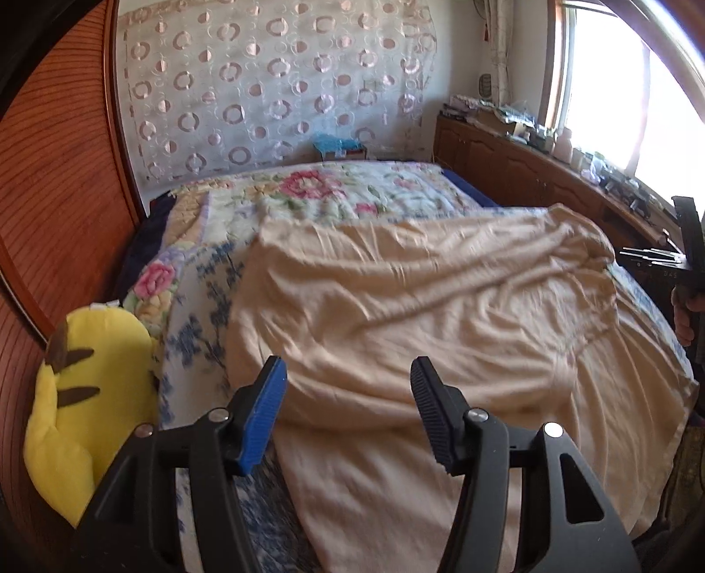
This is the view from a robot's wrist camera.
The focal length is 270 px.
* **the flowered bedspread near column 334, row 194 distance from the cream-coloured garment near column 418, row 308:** 86.7 cm
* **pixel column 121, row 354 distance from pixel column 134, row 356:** 2.3 cm
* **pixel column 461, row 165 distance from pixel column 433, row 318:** 201.1 cm
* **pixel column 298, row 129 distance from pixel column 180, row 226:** 131.7 cm
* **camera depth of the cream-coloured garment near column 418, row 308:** 21.7 cm
